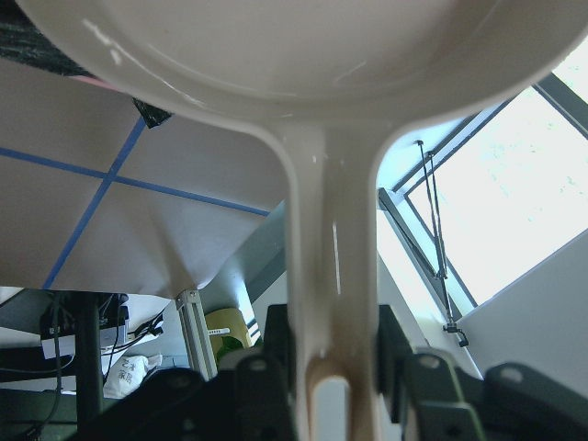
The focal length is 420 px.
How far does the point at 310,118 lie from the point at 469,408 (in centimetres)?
9.8

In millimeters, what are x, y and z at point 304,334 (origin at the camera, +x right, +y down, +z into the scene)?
(2, 37, 137)

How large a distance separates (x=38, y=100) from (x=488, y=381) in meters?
0.510

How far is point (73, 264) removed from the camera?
73.1 cm

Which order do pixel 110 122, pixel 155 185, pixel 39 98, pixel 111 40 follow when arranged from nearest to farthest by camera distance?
1. pixel 111 40
2. pixel 39 98
3. pixel 110 122
4. pixel 155 185

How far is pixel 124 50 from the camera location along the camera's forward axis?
14.7cm

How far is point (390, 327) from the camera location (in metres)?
0.131

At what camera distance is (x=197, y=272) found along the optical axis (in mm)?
862

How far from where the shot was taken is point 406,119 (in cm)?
14.2

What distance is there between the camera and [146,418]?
0.286 feet

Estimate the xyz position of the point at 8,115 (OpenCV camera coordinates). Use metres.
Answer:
(-0.315, -0.114, 0.460)

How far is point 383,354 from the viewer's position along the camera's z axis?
127 mm

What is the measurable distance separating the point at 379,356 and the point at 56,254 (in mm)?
703

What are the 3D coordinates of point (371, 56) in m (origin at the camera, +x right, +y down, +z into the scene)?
(0.029, -0.064, 0.166)

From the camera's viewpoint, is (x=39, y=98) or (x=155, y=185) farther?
(x=155, y=185)

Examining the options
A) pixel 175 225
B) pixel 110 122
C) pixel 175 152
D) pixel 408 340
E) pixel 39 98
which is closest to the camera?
pixel 408 340

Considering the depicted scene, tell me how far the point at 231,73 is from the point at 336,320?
10.1cm

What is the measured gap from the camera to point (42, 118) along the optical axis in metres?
0.479

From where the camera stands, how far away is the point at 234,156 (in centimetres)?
63.9

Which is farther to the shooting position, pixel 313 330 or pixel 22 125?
pixel 22 125

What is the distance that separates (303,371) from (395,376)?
0.108 feet

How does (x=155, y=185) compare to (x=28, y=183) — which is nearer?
(x=28, y=183)

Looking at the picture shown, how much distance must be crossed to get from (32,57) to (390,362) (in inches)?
10.43
